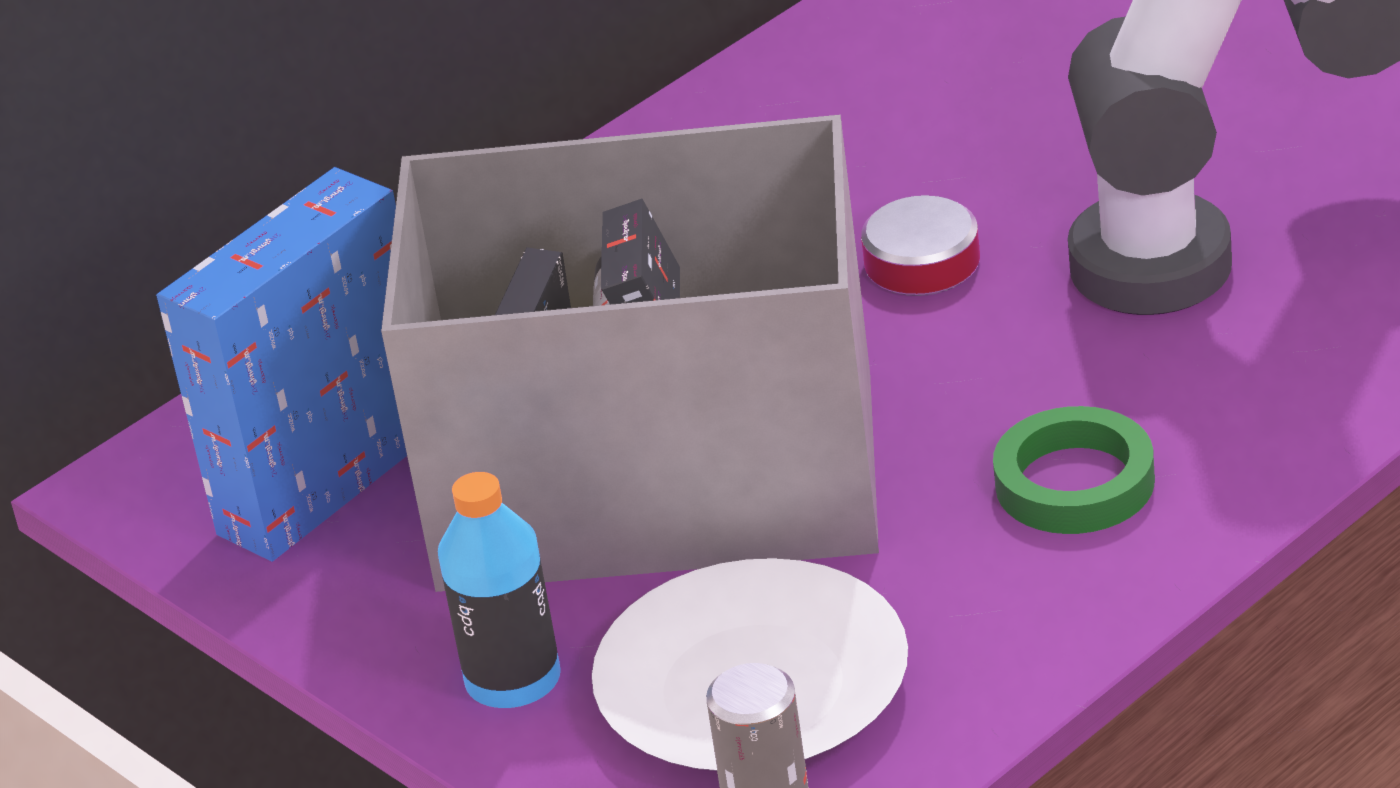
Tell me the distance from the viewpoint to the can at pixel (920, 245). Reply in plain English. About 2.83 m from the camera.
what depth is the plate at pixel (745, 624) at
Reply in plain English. About 2.57 m from the camera.
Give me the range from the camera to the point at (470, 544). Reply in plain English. I'd estimate 2.47 m.
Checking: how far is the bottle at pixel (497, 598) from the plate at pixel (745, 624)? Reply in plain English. The distance is about 0.18 m.
